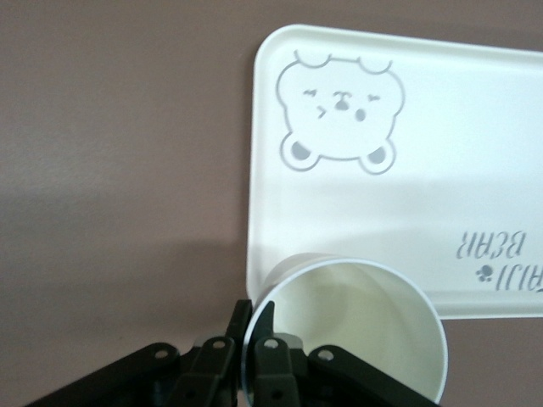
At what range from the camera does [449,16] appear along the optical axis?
0.265 metres

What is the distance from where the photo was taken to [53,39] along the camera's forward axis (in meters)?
0.225

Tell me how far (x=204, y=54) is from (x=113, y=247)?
156 millimetres

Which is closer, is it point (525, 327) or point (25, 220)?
point (25, 220)

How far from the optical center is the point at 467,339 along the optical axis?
0.947 ft

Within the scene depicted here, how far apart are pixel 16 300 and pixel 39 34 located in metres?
0.187

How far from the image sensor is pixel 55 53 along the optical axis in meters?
0.225

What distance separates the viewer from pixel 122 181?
237 mm

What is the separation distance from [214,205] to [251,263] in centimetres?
5.2

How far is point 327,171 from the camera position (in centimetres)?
25.7

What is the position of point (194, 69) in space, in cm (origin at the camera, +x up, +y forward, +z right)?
(10.1, 23.9, -5.8)

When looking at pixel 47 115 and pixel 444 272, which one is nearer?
pixel 47 115

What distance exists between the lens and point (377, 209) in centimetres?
26.6

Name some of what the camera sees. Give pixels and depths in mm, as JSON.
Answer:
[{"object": "tray", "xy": [474, 170], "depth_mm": 276}]

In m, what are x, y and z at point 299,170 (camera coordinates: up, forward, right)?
(0.028, 0.253, 0.019)

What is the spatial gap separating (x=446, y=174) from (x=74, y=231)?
0.294 m

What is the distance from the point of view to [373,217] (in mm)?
265

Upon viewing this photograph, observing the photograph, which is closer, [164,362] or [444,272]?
[164,362]
